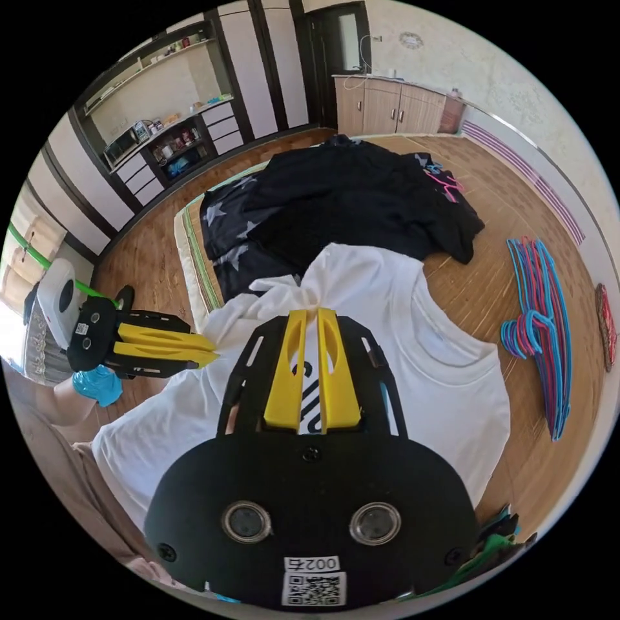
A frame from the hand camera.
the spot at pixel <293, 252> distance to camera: 12.2 inches
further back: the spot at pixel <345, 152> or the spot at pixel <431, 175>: the spot at pixel <345, 152>
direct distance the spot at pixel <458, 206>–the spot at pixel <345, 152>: 15.4 inches
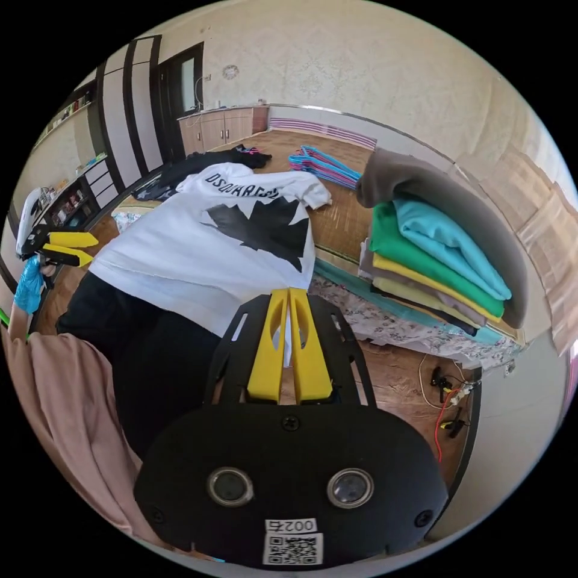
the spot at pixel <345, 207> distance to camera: 21.9 inches
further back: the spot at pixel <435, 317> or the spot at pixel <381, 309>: the spot at pixel <381, 309>
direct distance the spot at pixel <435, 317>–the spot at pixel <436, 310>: 1.5 inches
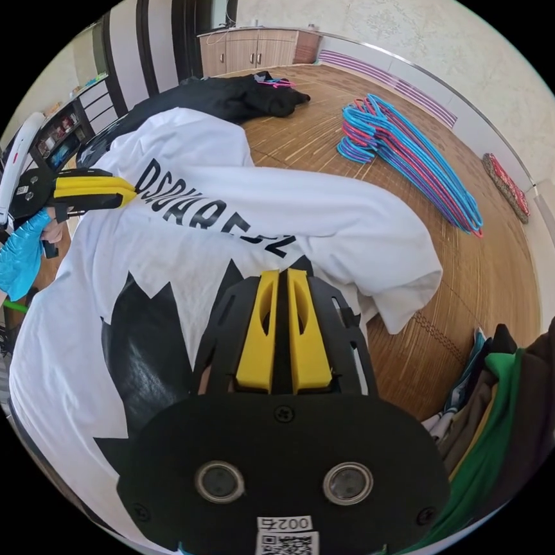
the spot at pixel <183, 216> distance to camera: 7.1 inches
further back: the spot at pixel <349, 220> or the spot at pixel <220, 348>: the spot at pixel <349, 220>
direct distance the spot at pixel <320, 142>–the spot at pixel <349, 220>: 10.6 inches
